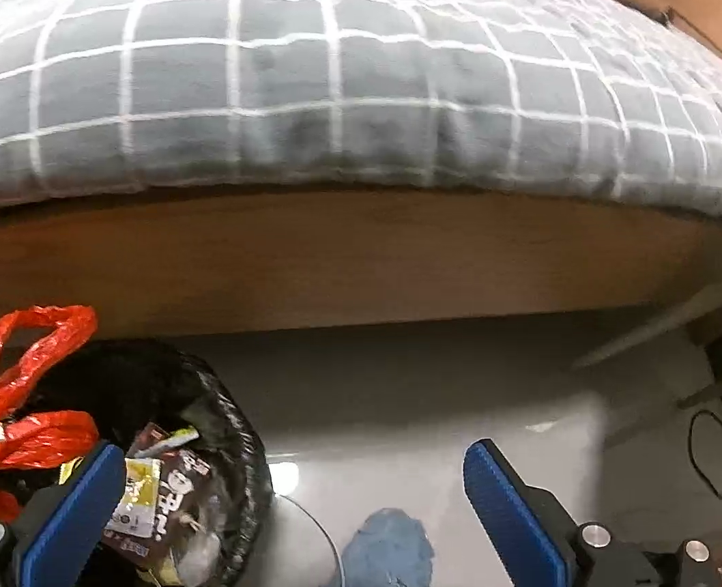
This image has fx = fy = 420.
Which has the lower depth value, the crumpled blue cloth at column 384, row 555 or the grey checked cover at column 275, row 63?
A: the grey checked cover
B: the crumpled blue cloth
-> A: the grey checked cover
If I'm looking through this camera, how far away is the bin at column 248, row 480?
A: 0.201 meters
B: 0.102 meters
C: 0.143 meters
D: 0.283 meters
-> D: 0.283 meters
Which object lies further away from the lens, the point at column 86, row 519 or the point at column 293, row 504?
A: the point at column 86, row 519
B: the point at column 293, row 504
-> B: the point at column 293, row 504
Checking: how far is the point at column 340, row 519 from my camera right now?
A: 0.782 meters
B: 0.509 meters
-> B: 0.509 meters
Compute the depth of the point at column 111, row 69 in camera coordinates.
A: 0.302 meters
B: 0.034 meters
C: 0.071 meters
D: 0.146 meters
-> D: 0.146 meters
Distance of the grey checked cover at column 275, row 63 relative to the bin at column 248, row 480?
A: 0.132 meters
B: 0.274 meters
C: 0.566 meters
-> B: 0.274 meters
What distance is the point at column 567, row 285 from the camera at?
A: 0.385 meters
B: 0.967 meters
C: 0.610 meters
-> A: 0.385 meters
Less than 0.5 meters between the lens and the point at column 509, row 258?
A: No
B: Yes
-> B: Yes
